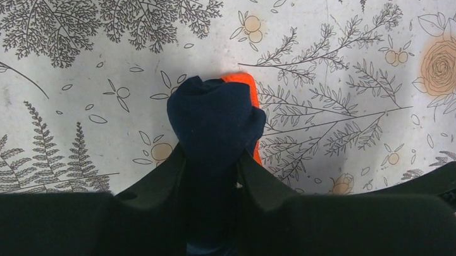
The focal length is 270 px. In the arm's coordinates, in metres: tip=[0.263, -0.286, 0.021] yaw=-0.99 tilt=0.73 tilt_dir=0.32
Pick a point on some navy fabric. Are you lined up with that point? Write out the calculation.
Navy fabric: at (217, 121)
Going straight down, the gripper lands at: (213, 143)
Gap right in the picture ≈ -0.006 m
Gap up in the picture ≈ 0.020 m
Picture right, in the arm's axes = (cos(yaw), sin(yaw)) = (cos(-0.99), sin(-0.99)) = (0.549, -0.836)
Picture up, in the arm's axes = (-sin(yaw), cos(yaw)) = (0.836, 0.549)
Move = gap right · picture right + gap up · picture up = -0.006 · (0.549, -0.836) + 0.020 · (0.836, 0.549) = (0.013, 0.016) m
New position = tip + move = (0.263, -0.286) + (0.013, 0.016) = (0.276, -0.270) m
Distance to move = √(0.013² + 0.016²) = 0.021 m
Lined up (within 0.02 m)? 0.021 ≥ 0.02, so no
